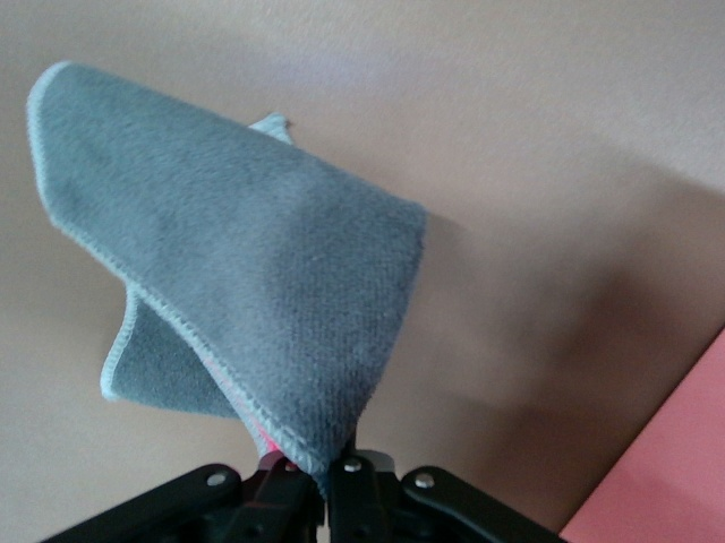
### What's the distance from my viewpoint to point (287, 370), in mm? A rough figure will do. Tell me briefly.
Point (287, 370) lies at roughly 127 mm from the camera.

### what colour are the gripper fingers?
black

### Is the spot located at (668, 476) in excess of 80 mm from the lens? (Y/N)
Y.

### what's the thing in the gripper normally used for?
It's normally used for wiping and cleaning surfaces.

### the depth at point (634, 414), in mm? A rough figure will do. Tell me briefly.
Point (634, 414) lies at roughly 195 mm from the camera.

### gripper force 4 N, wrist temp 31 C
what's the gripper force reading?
4 N

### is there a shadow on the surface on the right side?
yes, there is

### i need the depth for point (299, 175)
[mm] A rough figure will do. Tell me briefly.
The depth at point (299, 175) is 153 mm.

